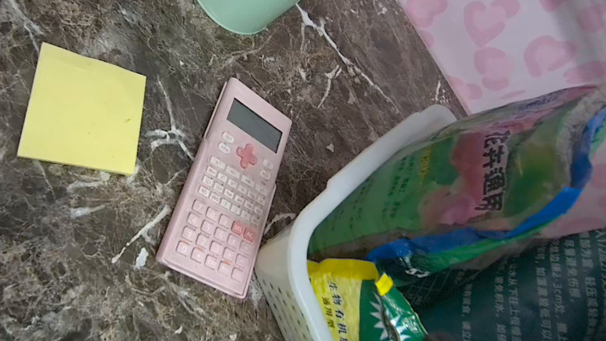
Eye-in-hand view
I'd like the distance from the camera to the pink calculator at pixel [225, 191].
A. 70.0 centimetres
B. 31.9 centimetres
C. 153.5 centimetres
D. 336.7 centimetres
B
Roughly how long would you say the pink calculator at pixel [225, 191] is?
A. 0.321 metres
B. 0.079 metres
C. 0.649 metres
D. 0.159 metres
D
